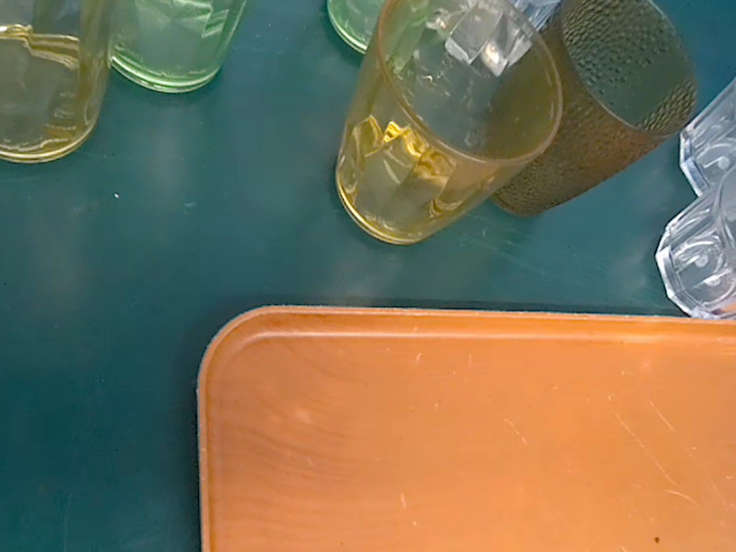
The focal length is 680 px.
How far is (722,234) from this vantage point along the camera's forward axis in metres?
0.35

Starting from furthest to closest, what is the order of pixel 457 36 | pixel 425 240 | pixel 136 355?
pixel 425 240
pixel 457 36
pixel 136 355

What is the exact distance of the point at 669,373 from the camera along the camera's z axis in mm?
366

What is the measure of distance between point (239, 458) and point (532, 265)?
184 millimetres

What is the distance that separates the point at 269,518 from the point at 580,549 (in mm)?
149

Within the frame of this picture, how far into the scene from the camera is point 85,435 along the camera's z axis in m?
0.26

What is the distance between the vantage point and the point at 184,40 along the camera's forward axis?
0.30m

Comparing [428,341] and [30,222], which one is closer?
[30,222]

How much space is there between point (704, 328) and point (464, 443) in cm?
17.5

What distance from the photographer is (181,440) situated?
10.67 inches

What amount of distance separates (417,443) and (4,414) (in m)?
0.16

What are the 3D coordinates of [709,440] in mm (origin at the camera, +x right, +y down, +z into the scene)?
(191, 86, 358)

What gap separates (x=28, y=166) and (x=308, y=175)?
11.8cm

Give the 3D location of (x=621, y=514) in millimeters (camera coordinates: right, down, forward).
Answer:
(127, 112, 322)

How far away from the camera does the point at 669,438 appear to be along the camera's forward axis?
350mm

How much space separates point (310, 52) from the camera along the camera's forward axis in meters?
0.36

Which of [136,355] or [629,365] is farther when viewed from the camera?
[629,365]

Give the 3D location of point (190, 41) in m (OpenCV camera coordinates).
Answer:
(-0.073, -0.089, 0.299)

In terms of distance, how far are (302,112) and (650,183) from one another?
0.22 meters

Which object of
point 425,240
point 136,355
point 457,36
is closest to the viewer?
point 136,355

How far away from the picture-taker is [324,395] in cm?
29.5

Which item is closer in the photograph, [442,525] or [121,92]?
[442,525]

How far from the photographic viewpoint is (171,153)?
1.035ft
